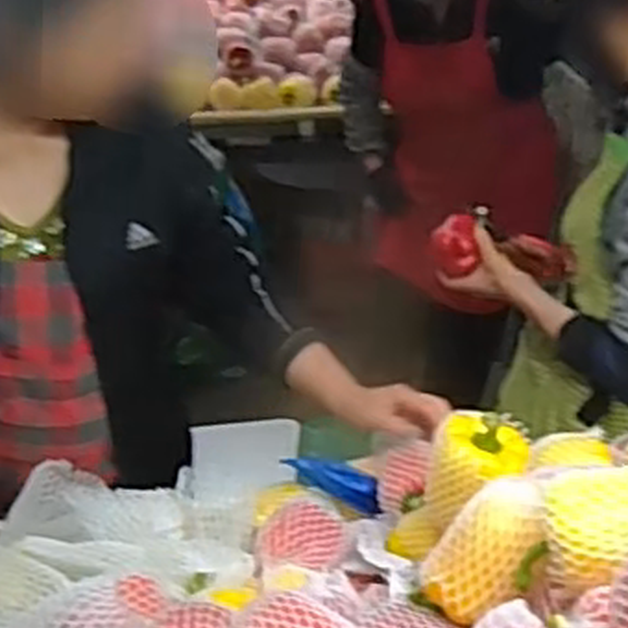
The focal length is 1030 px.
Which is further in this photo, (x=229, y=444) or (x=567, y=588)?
(x=229, y=444)

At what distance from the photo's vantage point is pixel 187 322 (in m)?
1.334

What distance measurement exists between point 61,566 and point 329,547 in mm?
277

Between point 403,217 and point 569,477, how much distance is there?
2051 mm

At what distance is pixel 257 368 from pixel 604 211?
1.689 feet

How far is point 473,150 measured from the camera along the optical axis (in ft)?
8.553

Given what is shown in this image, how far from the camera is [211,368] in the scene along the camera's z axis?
1.360 meters

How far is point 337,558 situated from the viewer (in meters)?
1.062

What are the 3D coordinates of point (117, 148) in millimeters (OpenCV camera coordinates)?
(-228, -188, 1215)

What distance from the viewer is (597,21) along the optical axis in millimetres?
1434

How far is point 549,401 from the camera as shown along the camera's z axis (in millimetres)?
1565

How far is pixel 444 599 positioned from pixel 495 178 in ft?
6.344

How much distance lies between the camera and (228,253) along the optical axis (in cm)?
130.9

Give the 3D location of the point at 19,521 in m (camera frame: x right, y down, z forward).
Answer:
(-0.326, 0.230, 1.116)

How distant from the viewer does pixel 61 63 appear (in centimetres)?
111.6

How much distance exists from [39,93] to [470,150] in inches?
64.64

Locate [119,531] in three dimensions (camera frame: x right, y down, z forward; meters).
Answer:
(-0.207, 0.230, 1.073)

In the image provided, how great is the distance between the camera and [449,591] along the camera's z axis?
819 millimetres

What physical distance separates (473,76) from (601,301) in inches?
45.92
